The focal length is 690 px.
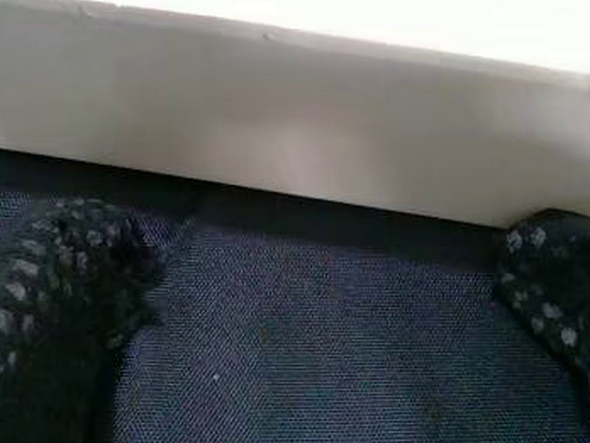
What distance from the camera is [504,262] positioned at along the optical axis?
94 millimetres

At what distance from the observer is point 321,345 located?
95 mm

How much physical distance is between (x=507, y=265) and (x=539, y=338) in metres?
0.01

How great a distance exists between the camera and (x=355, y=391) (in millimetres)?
92

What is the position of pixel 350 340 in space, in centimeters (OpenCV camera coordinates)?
(0.8, 1.7, 9.6)

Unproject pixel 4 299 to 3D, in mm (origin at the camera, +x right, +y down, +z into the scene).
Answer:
(-29, 8, 67)

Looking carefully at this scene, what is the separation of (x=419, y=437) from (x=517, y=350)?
1.9 centimetres

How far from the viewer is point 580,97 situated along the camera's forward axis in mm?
85

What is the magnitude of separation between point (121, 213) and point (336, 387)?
0.124 ft

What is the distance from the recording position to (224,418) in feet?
0.29

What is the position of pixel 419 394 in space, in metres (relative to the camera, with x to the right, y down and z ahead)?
(0.017, 0.023, 0.092)

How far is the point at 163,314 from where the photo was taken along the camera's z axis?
0.10 meters

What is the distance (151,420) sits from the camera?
0.292ft

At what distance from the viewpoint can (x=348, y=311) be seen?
0.322 ft

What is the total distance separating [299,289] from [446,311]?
21 mm

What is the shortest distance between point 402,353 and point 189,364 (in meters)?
0.03

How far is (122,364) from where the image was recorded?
9.1 centimetres
